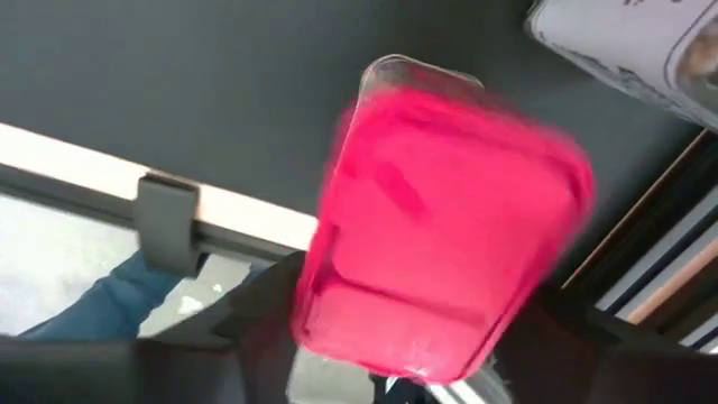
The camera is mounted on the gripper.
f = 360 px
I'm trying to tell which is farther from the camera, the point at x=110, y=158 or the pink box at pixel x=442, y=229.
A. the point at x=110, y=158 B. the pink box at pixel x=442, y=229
A
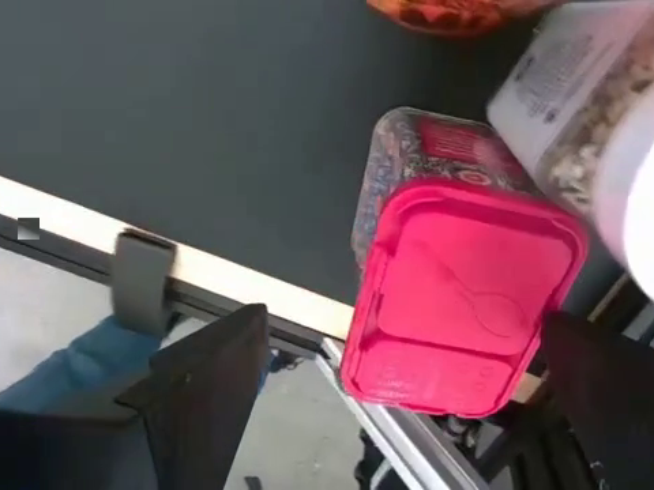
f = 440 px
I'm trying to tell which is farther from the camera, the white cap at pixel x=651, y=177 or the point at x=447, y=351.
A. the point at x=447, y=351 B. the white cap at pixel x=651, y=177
A
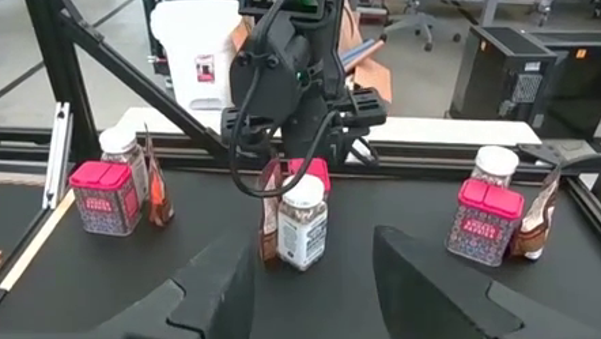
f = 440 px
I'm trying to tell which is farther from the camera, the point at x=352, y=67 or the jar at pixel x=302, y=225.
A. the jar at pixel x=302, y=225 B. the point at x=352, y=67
B
